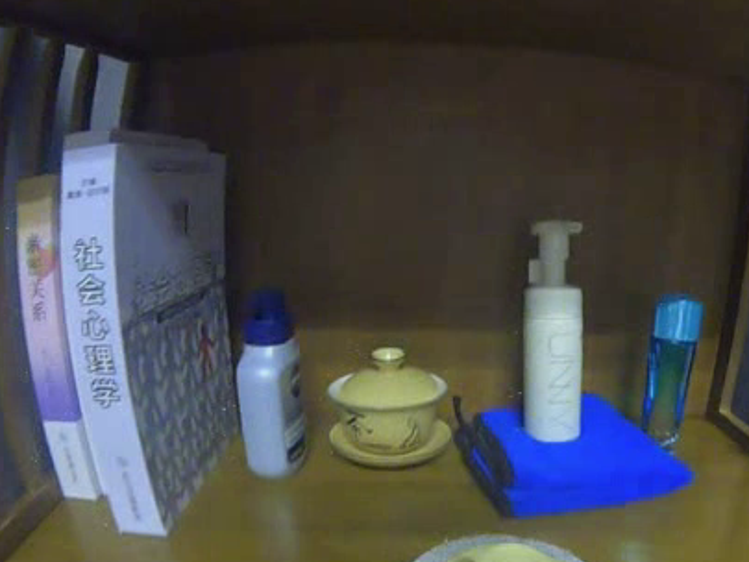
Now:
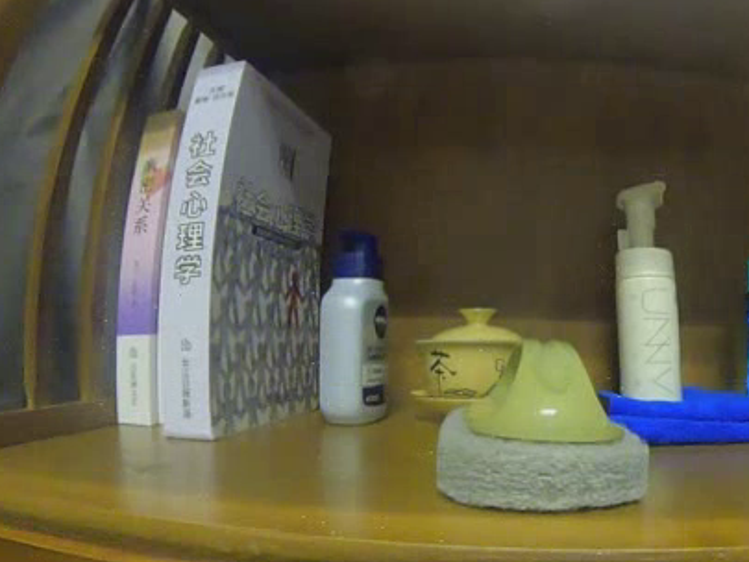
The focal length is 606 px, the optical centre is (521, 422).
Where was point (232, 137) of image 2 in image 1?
[117, 239]
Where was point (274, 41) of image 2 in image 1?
[148, 35]
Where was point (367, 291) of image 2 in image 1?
[280, 358]
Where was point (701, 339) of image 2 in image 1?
[604, 349]
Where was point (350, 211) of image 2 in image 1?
[251, 207]
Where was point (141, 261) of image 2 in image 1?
[49, 350]
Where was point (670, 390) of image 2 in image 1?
[570, 429]
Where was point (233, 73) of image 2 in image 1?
[105, 159]
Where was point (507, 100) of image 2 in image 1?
[416, 90]
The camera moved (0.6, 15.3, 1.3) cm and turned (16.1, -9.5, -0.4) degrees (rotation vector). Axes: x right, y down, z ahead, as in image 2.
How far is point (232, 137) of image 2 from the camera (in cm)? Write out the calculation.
Match in image 1: (117, 239)
Lens distortion: too large to triangulate
Estimated depth ≈ 27.3 cm
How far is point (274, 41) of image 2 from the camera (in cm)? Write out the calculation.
Match in image 1: (148, 35)
Lens distortion: too large to triangulate
Estimated depth ≈ 39.2 cm
